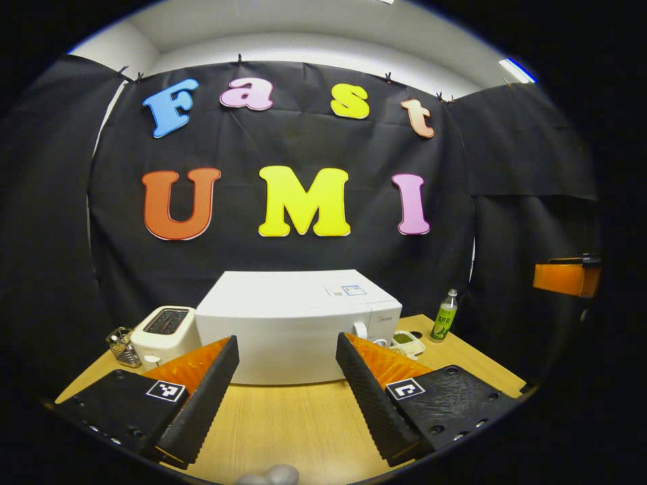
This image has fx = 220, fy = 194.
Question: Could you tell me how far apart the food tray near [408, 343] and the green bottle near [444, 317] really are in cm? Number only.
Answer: 14.9

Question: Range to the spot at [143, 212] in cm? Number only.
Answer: 58.4

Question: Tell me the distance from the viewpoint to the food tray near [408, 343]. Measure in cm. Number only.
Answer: 59.3

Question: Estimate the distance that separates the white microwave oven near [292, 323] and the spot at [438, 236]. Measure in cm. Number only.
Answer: 82.4

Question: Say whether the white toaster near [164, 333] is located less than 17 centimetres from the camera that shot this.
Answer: Nope

